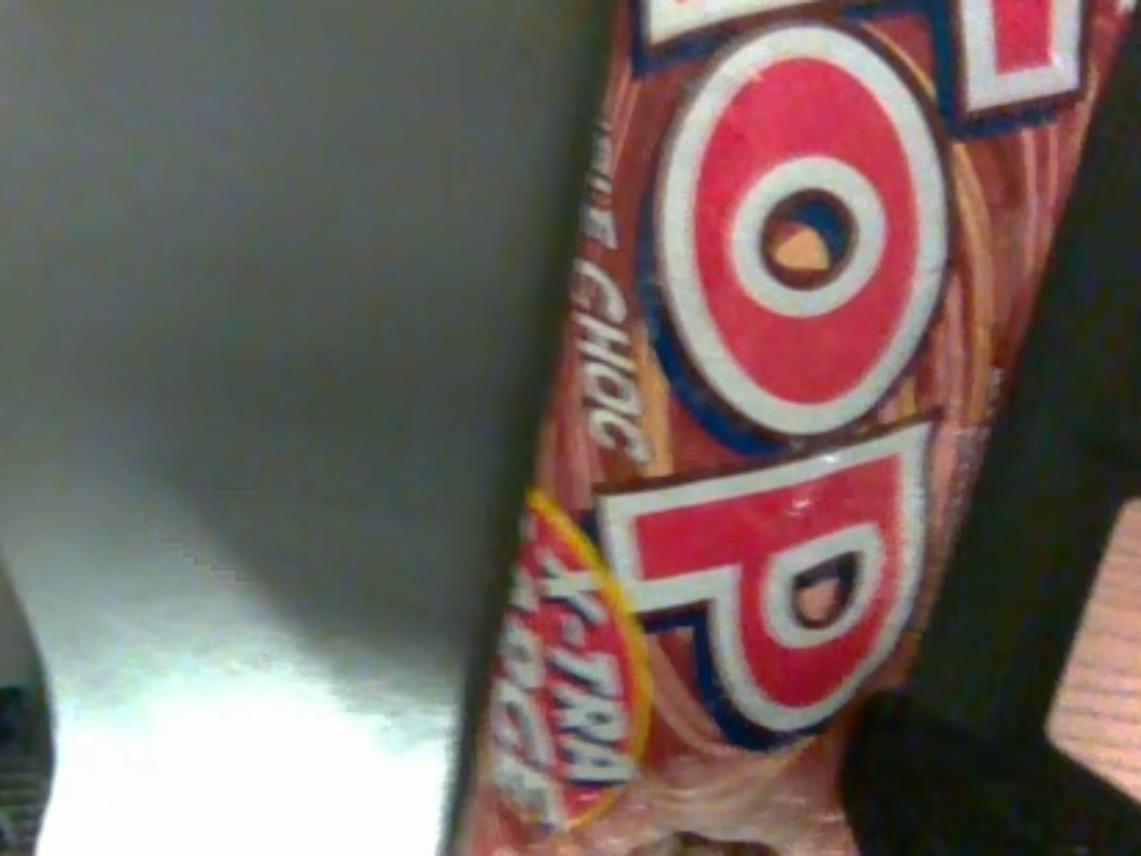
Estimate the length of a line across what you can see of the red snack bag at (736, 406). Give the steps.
Real size ≈ 3.9 cm
Opposite edges: (559, 372), (978, 453)
Size in the image = √((978 - 559)² + (453 - 372)²) = 427 px
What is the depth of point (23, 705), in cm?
9.7
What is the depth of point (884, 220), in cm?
7.4
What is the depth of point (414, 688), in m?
0.101
